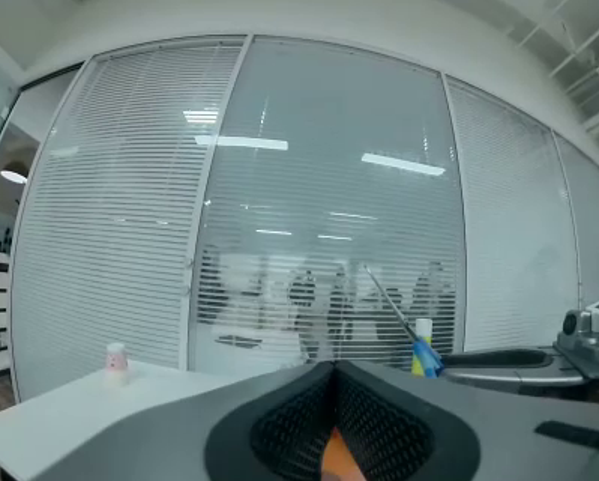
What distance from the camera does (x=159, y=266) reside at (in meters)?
0.756

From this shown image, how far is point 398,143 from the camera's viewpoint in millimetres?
905

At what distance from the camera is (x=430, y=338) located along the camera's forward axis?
0.629 m

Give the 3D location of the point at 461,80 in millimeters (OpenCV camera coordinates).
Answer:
(956, -1010, 1028)

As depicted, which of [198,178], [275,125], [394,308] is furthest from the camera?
[275,125]

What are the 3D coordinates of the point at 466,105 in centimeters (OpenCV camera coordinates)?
(92.6, -79.5, 99.7)

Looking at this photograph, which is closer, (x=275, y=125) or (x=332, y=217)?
(x=332, y=217)

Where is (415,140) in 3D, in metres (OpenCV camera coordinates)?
(0.517, -0.467, 0.915)

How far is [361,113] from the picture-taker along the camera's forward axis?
0.926 m

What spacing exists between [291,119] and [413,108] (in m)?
0.605

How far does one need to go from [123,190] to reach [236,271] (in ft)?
1.899

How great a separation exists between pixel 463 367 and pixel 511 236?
118.6 cm

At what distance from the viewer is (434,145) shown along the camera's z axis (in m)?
0.917

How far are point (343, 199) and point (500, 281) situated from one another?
838 mm

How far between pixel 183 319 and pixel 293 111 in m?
0.911

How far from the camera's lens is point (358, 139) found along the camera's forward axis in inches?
35.33

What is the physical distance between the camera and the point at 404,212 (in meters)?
0.842

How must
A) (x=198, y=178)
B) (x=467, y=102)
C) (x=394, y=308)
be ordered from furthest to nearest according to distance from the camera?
(x=467, y=102) > (x=198, y=178) > (x=394, y=308)

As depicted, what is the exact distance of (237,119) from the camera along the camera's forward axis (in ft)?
2.915

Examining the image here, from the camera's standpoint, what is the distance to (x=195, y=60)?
0.951m

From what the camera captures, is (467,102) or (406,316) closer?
(406,316)

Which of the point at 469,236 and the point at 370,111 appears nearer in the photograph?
the point at 469,236

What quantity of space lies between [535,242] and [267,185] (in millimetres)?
1406
